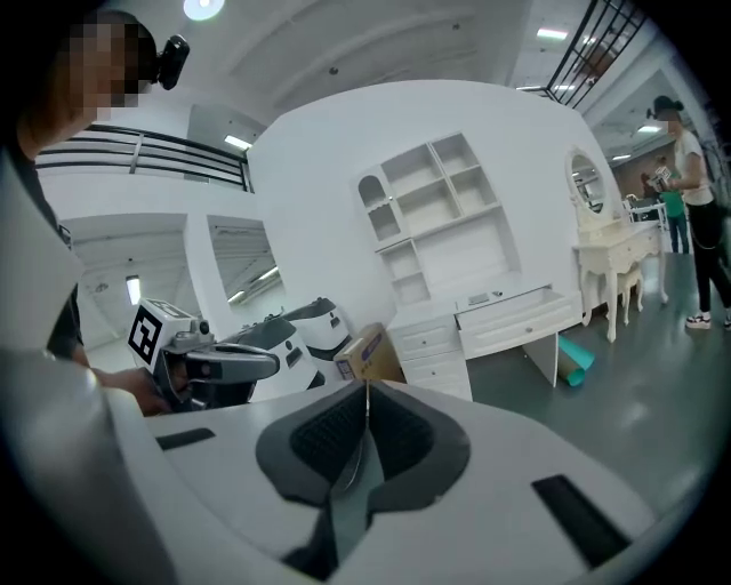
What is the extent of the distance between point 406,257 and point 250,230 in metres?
2.242

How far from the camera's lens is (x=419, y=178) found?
1.316m

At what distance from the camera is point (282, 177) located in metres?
1.799

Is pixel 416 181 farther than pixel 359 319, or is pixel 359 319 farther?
pixel 359 319

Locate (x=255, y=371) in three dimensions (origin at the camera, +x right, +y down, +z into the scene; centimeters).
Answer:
(-12.5, 8.8, 16.3)

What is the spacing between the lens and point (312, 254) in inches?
72.70

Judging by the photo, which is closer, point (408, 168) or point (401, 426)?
point (401, 426)

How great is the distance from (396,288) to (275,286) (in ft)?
13.157

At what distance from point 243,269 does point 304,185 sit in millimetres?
3274

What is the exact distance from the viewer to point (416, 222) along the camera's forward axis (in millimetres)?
1407

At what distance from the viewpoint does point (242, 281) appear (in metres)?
4.425

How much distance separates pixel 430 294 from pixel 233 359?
4.159 ft

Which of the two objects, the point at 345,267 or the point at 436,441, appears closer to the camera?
the point at 436,441

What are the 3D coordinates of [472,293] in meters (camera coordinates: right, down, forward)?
(0.697, -0.004, 1.046)

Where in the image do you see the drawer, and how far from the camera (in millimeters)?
(520, 314), 579 millimeters

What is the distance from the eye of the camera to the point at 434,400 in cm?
7.1

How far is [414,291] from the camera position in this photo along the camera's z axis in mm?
1530

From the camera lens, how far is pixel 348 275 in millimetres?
1733
